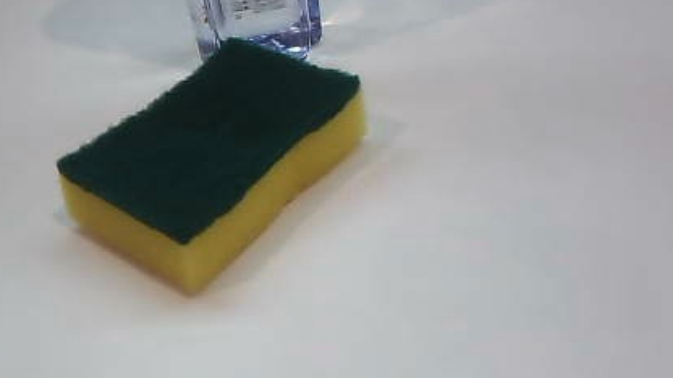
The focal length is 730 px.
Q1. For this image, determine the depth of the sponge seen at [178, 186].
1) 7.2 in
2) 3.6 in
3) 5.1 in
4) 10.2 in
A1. 4) 10.2 in

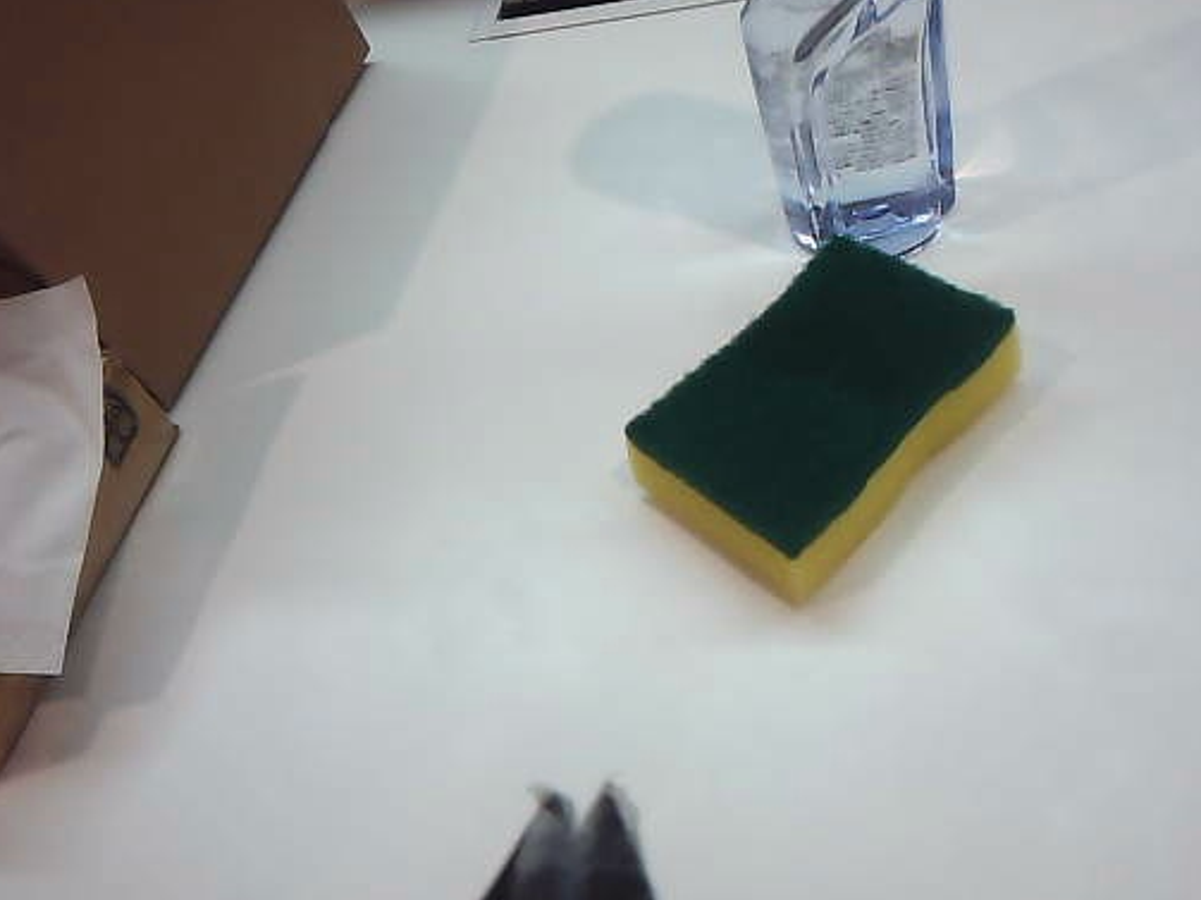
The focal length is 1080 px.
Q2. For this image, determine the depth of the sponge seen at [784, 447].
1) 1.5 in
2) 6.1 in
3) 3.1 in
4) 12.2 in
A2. 4) 12.2 in

